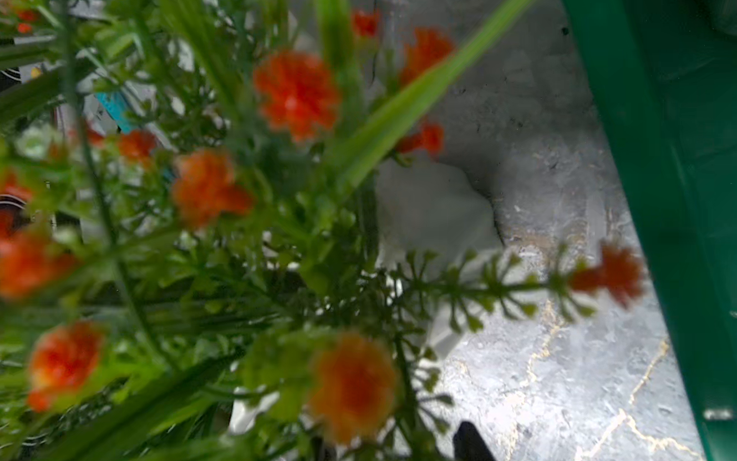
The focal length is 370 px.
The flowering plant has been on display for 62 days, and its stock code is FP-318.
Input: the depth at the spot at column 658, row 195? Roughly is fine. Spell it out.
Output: Nine centimetres.
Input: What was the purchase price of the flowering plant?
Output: Cannot be determined from the photo.
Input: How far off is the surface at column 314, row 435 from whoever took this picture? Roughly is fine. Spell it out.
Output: Seven centimetres.
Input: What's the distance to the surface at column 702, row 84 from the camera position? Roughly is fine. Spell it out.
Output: Twelve centimetres.
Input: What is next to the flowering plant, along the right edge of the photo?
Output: A green, flat-sided object.
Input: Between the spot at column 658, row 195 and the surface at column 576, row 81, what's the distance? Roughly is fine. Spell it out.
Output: Eight centimetres.
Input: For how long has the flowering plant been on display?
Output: The flowering plant has been on display for 62 days.
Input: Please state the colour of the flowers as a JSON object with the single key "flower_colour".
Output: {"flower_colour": "orange-red"}
